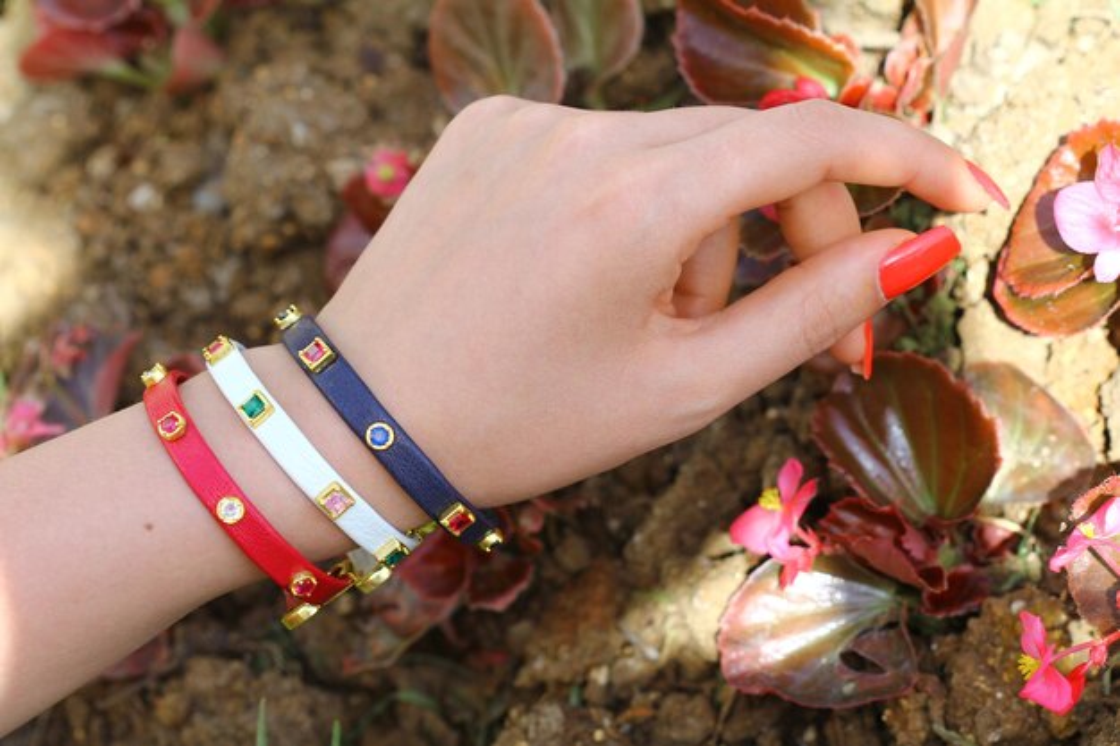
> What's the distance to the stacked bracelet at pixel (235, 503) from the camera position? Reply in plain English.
The distance from the camera to the stacked bracelet at pixel (235, 503) comes out to 38.0 cm.
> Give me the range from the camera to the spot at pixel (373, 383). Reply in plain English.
The picture puts the spot at pixel (373, 383) at a depth of 38.3 cm.
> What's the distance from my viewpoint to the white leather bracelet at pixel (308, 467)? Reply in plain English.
From the viewpoint of this photo, the white leather bracelet at pixel (308, 467) is 37.9 cm away.
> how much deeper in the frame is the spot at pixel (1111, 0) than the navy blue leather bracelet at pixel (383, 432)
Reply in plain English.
The front-to-back separation from the navy blue leather bracelet at pixel (383, 432) back to the spot at pixel (1111, 0) is 6.4 cm.
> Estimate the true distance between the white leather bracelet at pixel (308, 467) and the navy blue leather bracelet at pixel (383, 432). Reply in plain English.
From the white leather bracelet at pixel (308, 467) to the navy blue leather bracelet at pixel (383, 432) it is 1.7 cm.
